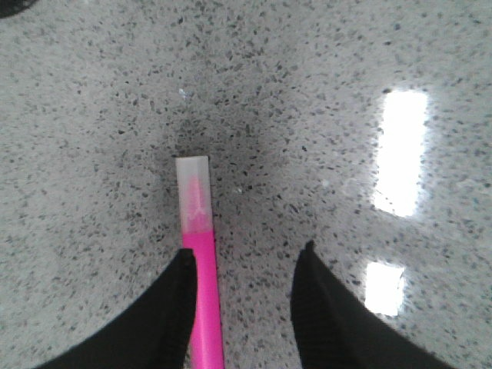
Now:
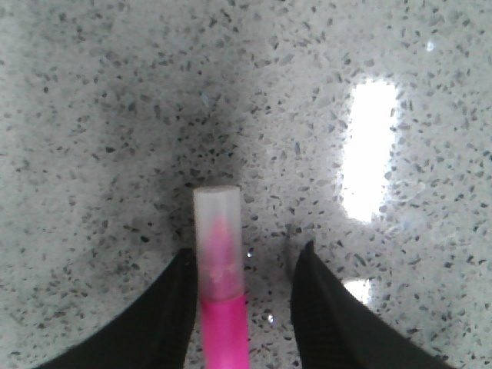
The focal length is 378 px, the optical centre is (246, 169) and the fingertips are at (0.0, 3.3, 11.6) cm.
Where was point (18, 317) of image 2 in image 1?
[59, 251]
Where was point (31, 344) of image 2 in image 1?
[67, 271]
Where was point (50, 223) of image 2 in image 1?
[81, 184]
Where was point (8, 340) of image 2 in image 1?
[51, 268]
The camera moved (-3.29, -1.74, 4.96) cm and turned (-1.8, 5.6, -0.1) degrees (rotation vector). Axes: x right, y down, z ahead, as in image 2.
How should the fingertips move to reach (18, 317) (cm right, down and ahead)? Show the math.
Same point in image 1: (59, 251)
Lens distortion: small
Corrected for the turn = (59, 251) rotated by (1.8, -5.6, 0.1) degrees = (12, 242)
Disparity in y = 242 - 317 = -75 px
Pixels from centre = 242 - 169 = 73 px
Depth = (focal length * move down - pixels from centre * move ahead) / disparity = (378 * (-1.74) - 73 * 4.96) / (-75) = (-657.72 - 362.08) / (-75) = -1019.8 / (-75) = 13.6 cm
Right of the camera = (x - centre x) * depth / focal length = (18 - 246) * 13.6 / 378 = -8.2 cm
Down from the camera = (y - centre y) * depth / focal length = (317 - 169) * 13.6 / 378 = 5.3 cm
From the fingertips = (right, down, depth) - fingertips = (-8.2, 5.3, 13.6) - (0.0, 3.3, 11.6) = (-8.2, 2.0, 2.0) cm
If I closed now, would that point be between the fingertips? no
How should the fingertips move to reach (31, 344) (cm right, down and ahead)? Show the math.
Same point in image 1: (67, 271)
Lens distortion: small
Corrected for the turn = (67, 271) rotated by (1.8, -5.6, 0.1) degrees = (21, 263)
Disparity in y = 263 - 344 = -81 px
Pixels from centre = 263 - 169 = 94 px
Depth = (focal length * move down - pixels from centre * move ahead) / disparity = (378 * (-1.74) - 94 * 4.96) / (-81) = (-657.72 - 466.24) / (-81) = -1123.96 / (-81) = 13.9 cm
Right of the camera = (x - centre x) * depth / focal length = (31 - 246) * 13.9 / 378 = -7.9 cm
Down from the camera = (y - centre y) * depth / focal length = (344 - 169) * 13.9 / 378 = 6.4 cm
From the fingertips = (right, down, depth) - fingertips = (-7.9, 6.4, 13.9) - (0.0, 3.3, 11.6) = (-7.9, 3.1, 2.3) cm
If I closed now, would that point be between the fingertips? no
